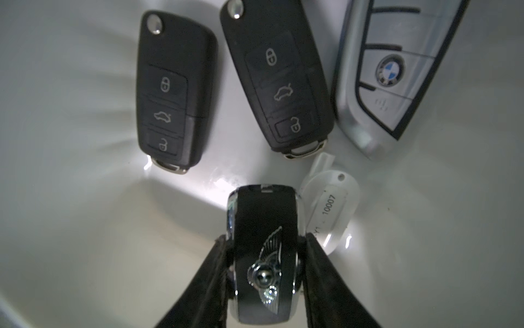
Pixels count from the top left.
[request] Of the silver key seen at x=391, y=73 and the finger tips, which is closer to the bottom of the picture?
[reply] the finger tips
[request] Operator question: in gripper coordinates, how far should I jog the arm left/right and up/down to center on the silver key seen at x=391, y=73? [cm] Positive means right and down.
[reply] [+6, -8]
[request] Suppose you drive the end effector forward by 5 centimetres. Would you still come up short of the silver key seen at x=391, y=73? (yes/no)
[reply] no
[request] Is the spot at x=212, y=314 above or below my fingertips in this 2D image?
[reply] below
